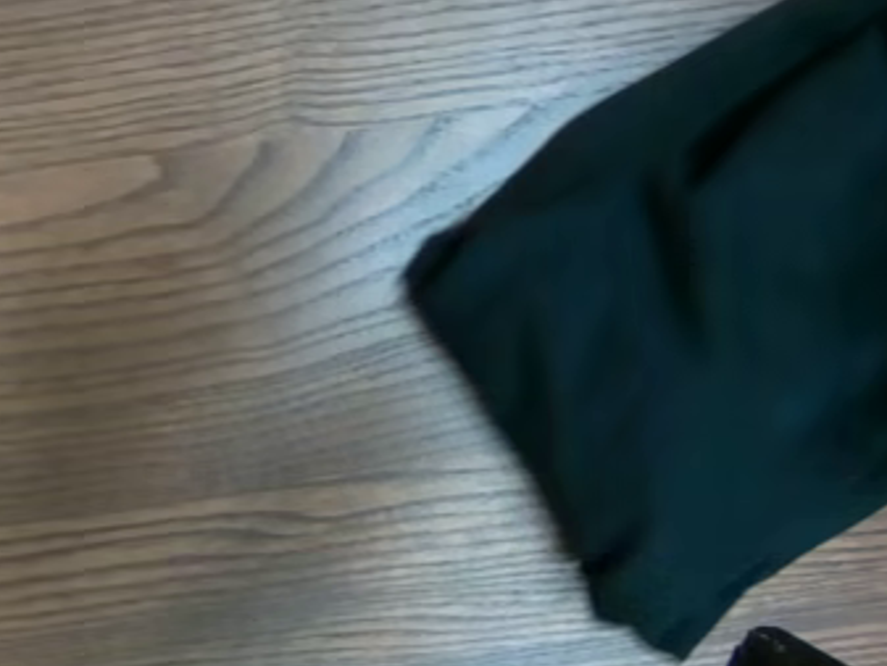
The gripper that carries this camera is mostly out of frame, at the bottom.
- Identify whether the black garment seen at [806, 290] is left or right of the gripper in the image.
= right
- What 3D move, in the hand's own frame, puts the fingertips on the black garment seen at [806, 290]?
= 16.5 cm to the right / 4.0 cm down / 21.0 cm forward
